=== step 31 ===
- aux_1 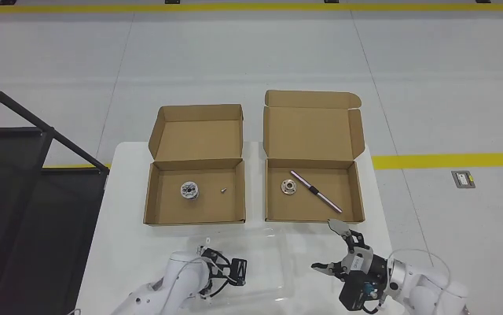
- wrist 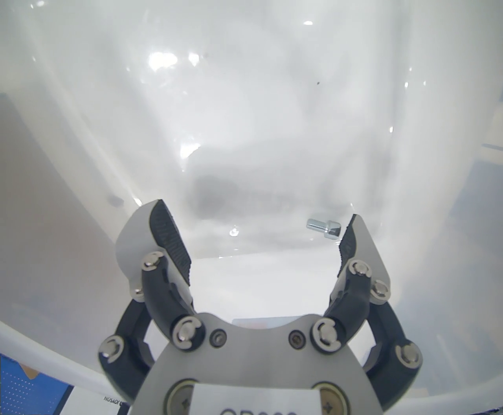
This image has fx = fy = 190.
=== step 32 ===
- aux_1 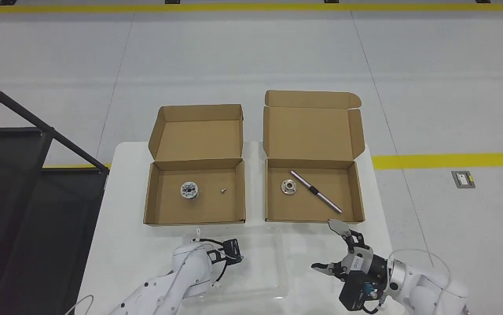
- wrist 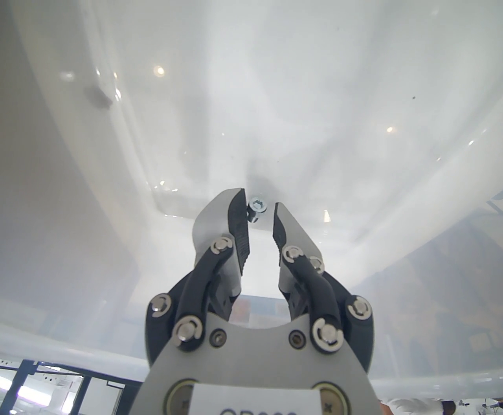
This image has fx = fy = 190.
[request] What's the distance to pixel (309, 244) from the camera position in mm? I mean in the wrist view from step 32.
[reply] 101
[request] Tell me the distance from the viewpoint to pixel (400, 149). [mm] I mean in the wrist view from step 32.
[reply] 111
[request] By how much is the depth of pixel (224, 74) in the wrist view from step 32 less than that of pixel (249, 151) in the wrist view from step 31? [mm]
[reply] 30
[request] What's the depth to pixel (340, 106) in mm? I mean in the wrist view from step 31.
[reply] 104
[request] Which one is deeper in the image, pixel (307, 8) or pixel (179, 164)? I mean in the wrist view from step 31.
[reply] pixel (179, 164)
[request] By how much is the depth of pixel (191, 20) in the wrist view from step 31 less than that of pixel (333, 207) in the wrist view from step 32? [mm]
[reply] 70
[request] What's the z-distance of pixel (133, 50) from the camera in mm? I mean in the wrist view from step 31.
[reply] 95
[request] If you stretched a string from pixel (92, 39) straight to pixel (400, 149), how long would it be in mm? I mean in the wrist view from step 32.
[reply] 180
